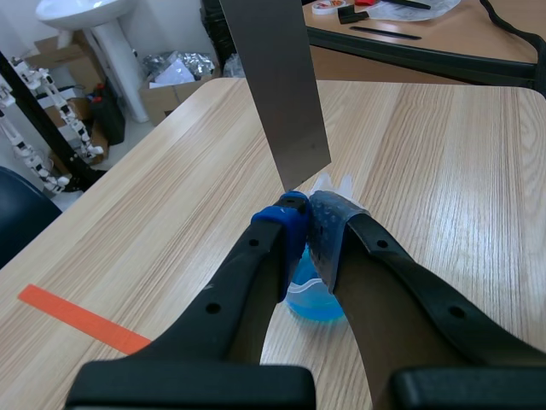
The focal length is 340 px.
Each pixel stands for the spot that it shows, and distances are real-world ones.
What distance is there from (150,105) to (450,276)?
88.77 inches

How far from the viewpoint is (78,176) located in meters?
1.876

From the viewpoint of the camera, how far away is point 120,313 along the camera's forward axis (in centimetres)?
34.3

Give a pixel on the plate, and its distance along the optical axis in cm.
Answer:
[277, 85], 15.7 cm

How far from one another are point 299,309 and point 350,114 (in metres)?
0.359

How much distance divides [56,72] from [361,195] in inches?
93.96

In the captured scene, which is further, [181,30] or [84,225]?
[181,30]

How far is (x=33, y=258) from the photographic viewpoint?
16.71 inches

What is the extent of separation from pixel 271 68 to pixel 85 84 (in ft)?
8.214

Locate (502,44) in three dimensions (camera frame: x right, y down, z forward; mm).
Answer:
(389, -285, 569)

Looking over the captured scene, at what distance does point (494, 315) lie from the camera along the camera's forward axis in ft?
0.913

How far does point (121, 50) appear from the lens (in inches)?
82.64

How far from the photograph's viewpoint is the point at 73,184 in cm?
188.1

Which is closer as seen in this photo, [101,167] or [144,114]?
[101,167]

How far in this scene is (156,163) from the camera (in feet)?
1.741

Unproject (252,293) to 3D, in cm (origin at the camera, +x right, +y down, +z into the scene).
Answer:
(-0.5, 1.9, 7.7)

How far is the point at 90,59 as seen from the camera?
6.953ft
